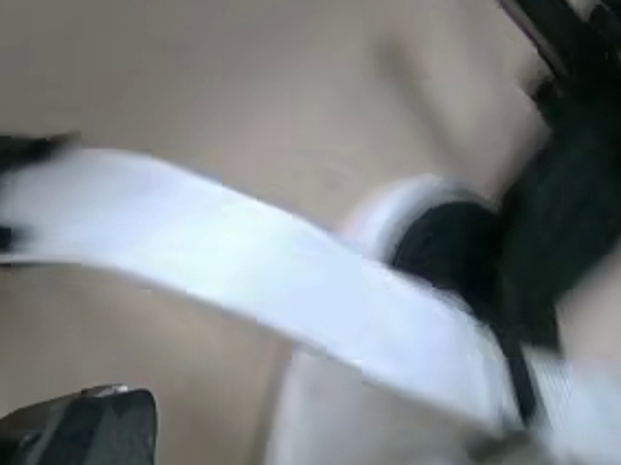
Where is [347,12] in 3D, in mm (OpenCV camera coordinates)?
(10, -58, 234)

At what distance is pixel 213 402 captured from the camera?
0.170 m

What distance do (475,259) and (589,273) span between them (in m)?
0.027

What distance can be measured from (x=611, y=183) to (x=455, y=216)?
1.47 inches

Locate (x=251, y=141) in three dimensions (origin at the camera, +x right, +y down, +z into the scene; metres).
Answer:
(-0.013, -0.020, 0.195)

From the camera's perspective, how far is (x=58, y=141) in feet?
0.505

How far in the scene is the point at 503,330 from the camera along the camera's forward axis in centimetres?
19.1

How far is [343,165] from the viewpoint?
0.221 metres

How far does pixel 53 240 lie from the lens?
0.482 ft

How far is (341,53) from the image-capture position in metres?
0.228

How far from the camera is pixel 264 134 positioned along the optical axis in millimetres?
199

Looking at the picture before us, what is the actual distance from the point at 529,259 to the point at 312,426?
63 mm

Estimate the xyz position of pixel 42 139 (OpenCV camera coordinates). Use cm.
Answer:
(-4.6, -1.6, 15.1)

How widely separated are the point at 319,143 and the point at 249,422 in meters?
0.075

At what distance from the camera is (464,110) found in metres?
0.267

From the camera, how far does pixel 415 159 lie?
0.246 m
